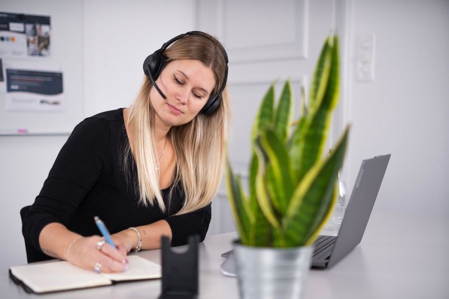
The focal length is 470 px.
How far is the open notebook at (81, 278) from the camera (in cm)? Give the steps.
Opposite edges: (14, 281), (160, 265)
True span ≈ 28.8 cm
Span in pixels = √((160 - 14)² + (281 - 265)²) = 147 px
Distance = focal length × true span / span in pixels = 470 × 28.8 / 147 = 92.1 cm
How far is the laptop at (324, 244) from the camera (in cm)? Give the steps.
Opposite edges: (220, 272), (389, 160)
True span ≈ 47.1 cm
Span in pixels = √((389 - 220)² + (272 - 160)²) = 203 px
Distance = focal length × true span / span in pixels = 470 × 47.1 / 203 = 109.0 cm
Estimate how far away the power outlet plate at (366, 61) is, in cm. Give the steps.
Opposite edges: (366, 34), (364, 82)
True span ≈ 24.9 cm
Span in pixels = √((366 - 364)² + (82 - 34)²) = 48 px
Distance = focal length × true span / span in pixels = 470 × 24.9 / 48 = 243.8 cm
